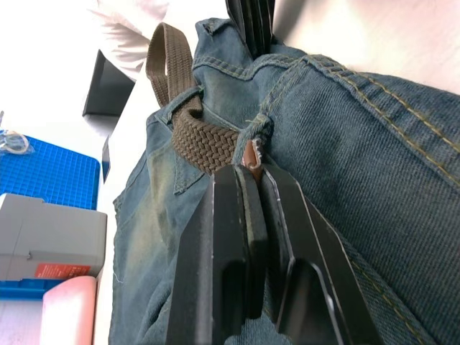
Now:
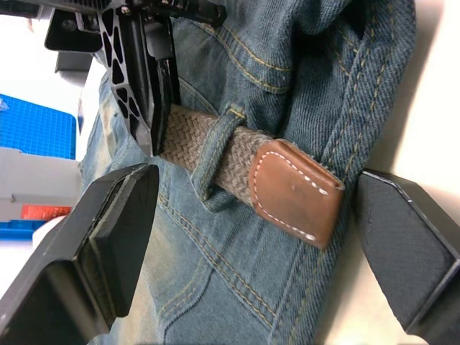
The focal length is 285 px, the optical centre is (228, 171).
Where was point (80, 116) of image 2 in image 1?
[105, 162]
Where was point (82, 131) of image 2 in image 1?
[107, 177]
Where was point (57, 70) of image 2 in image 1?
[85, 114]
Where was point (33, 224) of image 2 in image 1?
[45, 283]
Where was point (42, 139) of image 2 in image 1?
[65, 185]
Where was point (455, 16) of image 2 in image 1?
out of view
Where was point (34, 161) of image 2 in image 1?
[55, 212]
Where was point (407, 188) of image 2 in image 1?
on the gripper
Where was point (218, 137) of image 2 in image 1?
moved
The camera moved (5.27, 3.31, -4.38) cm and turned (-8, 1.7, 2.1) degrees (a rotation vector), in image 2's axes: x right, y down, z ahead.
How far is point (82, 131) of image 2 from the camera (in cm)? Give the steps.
Match in image 1: (107, 177)
Lens distortion: small
Without the rotation = (107, 177) rotated by (8, -1.7, -2.1) degrees = (96, 142)
Disparity in x = 96 - 82 = 14 px
Pixels from centre = 96 - 228 = -132 px
Depth = (focal length × move right - pixels from centre × move ahead) / disparity = (285 × 5.27 - (-132) × (-4.38)) / 14 = (1501.95 - 578.16) / 14 = 923.79 / 14 = 66.0 cm
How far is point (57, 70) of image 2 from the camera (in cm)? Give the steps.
Match in image 1: (85, 114)
Lens distortion: small
Without the rotation = (85, 114) rotated by (8, -1.7, -2.1) degrees = (66, 76)
Disparity in x = 66 - 57 = 9 px, too small to triangulate
Depth by eye ≈ 83.5 cm
